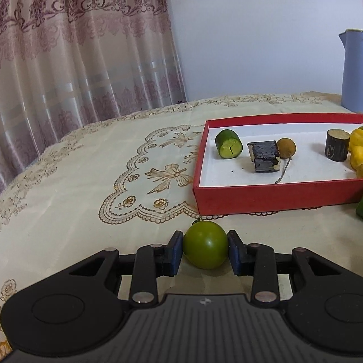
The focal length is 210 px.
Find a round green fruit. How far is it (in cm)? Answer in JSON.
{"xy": [205, 245], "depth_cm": 12.9}
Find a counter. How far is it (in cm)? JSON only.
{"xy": [66, 195], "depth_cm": 27.2}
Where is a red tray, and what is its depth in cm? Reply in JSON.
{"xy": [276, 192], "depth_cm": 17.4}
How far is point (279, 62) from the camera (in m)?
0.976
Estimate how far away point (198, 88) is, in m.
1.254
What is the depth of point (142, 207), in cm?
22.4
